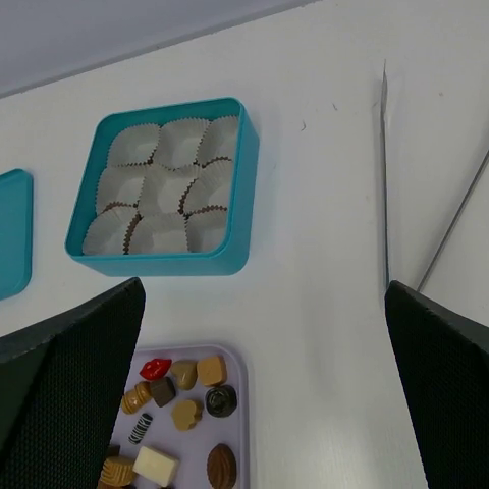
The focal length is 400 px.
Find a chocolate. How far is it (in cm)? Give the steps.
Position in the image: (220, 397)
Opposite edges: (206, 401), (236, 401)
Apparent size = 236 - 206 = 30 px
True size ≈ 2.7 cm
Depth = focal length × true size / apparent size = 400 × 2.7 / 30 = 36.0 cm
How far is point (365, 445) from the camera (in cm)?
32.1
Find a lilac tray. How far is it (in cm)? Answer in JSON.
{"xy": [191, 447], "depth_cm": 35.3}
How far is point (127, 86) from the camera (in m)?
0.566
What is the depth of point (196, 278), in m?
0.419
